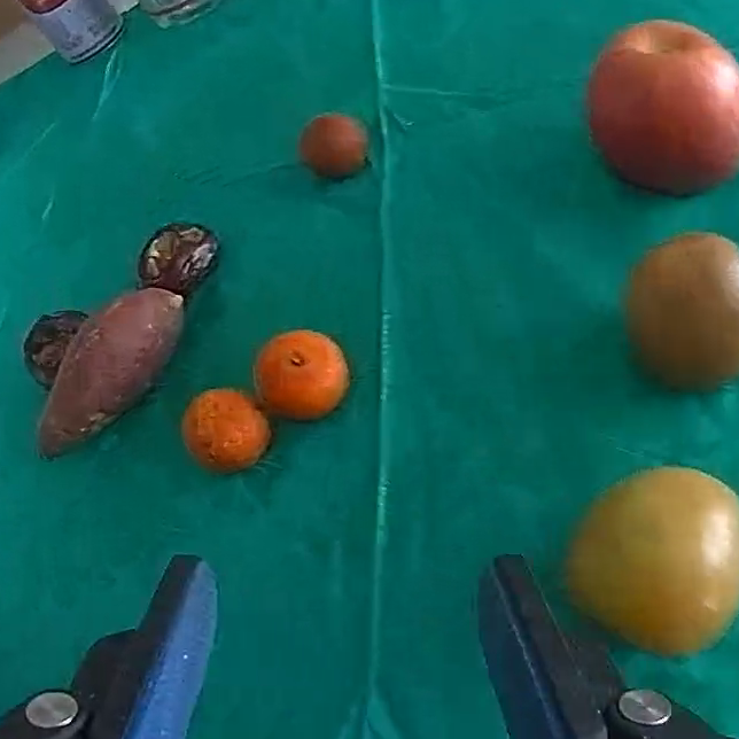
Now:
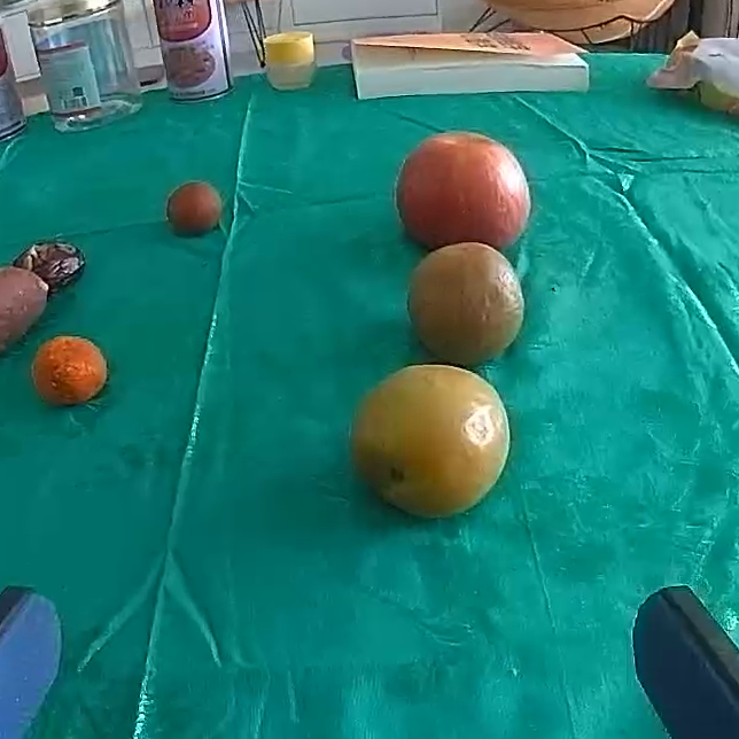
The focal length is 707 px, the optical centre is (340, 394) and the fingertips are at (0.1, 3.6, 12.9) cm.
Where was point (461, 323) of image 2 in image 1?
[695, 360]
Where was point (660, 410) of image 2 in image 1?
out of view
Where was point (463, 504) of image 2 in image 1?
[699, 645]
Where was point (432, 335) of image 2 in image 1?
[659, 370]
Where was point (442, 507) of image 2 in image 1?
[676, 648]
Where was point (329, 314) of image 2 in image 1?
[524, 303]
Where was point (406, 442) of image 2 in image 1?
[639, 591]
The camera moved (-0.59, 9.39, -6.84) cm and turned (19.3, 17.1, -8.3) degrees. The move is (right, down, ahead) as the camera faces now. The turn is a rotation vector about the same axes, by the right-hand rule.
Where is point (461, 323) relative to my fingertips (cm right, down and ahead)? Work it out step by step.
Match in image 1: (695, 360)
Lens distortion: significant, but it mostly cancels in the depth
Corrected for the turn = (695, 360) rotated by (-19.3, -17.1, 8.3) degrees = (453, 632)
Parallax in y = 632 - 323 = 309 px
Pixels from centre = 632 - 394 = 238 px
Depth = (focal length * move down - pixels from centre * move ahead) / parallax = (707 * 9.39 - 238 * (-6.84)) / 309 = (6638.73 - (-1627.92)) / 309 = 8266.65 / 309 = 26.8 cm
Right of the camera = (x - centre x) * depth / focal length = (461 - 340) * 26.8 / 707 = 4.6 cm
Down from the camera = (y - centre y) * depth / focal length = (323 - 394) * 26.8 / 707 = -2.7 cm
Offset = (right, down, depth) - fingertips = (4.6, -2.7, 26.8) - (0.1, 3.6, 12.9) = (4.5, -6.3, 13.9) cm
Between the fingers? no
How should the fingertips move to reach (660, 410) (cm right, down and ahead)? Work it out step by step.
Match in image 1: out of view, so can't triangulate
Estimated depth ~ 25.5 cm
Right of the camera ~ 12.4 cm
Down from the camera ~ 0.6 cm
Offset = (right, down, depth) - fingertips = (12.4, 0.6, 25.5) - (0.1, 3.6, 12.9) = (12.3, -3.0, 12.6) cm
Between the fingers? no
